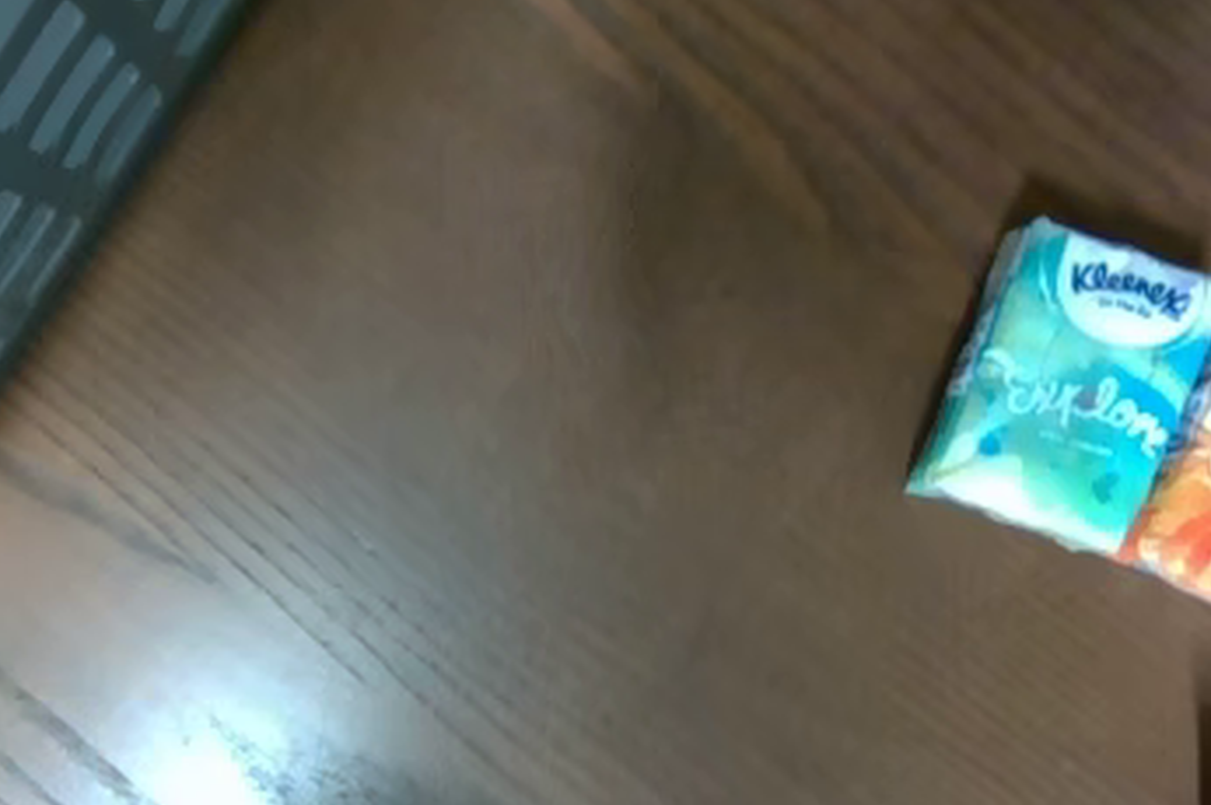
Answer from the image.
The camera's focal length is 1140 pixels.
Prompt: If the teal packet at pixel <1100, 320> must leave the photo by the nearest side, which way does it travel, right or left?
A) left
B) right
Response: B

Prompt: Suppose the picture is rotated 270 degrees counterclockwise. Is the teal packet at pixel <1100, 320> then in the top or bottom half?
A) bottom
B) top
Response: A

